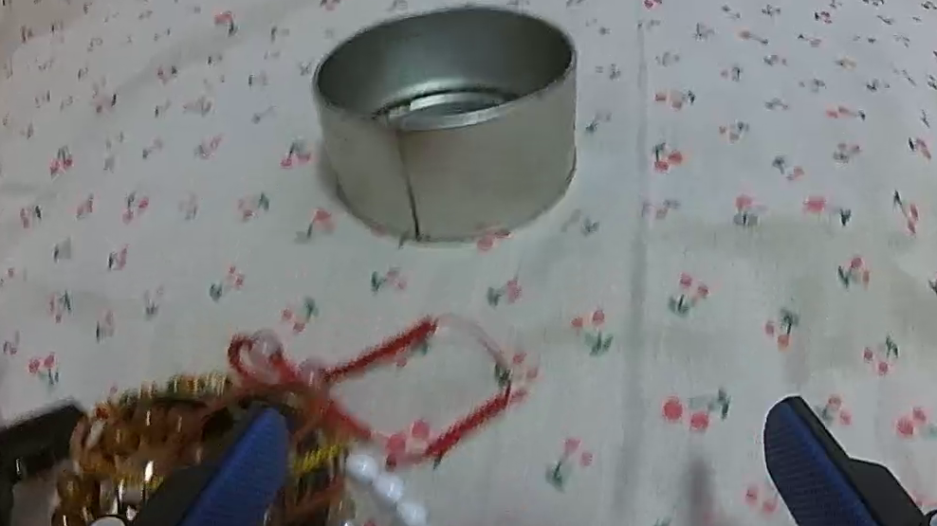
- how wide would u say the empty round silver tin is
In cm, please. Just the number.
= 9.1
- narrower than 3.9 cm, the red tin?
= not found
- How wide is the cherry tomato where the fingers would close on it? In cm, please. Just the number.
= not in frame
